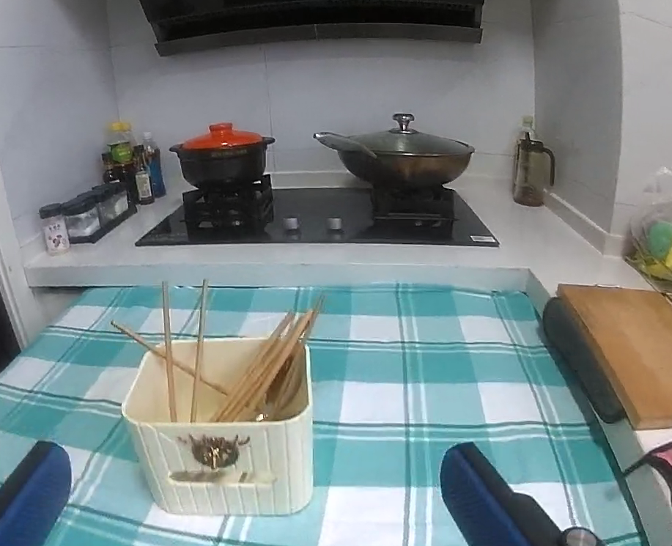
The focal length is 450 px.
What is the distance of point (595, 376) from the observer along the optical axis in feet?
1.556

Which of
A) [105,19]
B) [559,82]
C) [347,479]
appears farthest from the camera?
[105,19]

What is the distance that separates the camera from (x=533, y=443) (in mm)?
449

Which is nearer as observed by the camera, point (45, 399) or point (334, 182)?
point (45, 399)

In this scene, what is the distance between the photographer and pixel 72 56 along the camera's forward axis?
0.932m

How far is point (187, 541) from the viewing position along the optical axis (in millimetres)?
336

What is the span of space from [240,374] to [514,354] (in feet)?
1.311

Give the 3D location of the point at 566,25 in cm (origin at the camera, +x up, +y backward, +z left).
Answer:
(59.7, -86.8, -58.3)

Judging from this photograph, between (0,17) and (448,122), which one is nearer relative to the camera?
(0,17)

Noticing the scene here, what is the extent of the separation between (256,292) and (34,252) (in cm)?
52.8

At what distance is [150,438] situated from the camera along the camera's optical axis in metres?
0.320

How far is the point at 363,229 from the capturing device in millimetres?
919

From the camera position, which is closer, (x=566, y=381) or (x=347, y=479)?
(x=347, y=479)

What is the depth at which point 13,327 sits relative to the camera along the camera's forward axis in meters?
0.785

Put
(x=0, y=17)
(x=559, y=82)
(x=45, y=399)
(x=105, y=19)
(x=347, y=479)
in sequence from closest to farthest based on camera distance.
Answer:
(x=347, y=479) → (x=45, y=399) → (x=0, y=17) → (x=559, y=82) → (x=105, y=19)

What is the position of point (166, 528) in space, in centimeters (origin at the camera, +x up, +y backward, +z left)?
(-23.7, -34.6, 14.9)

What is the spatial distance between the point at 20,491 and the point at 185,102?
4.308 feet

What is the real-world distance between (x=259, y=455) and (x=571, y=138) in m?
1.009

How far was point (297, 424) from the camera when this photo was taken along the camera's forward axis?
1.084ft

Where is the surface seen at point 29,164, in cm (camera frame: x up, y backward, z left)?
(25.8, -80.5, 65.8)

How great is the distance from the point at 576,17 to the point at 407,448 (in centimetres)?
98.2

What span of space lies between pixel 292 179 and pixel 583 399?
0.984 m

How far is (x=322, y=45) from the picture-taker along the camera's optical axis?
3.727ft
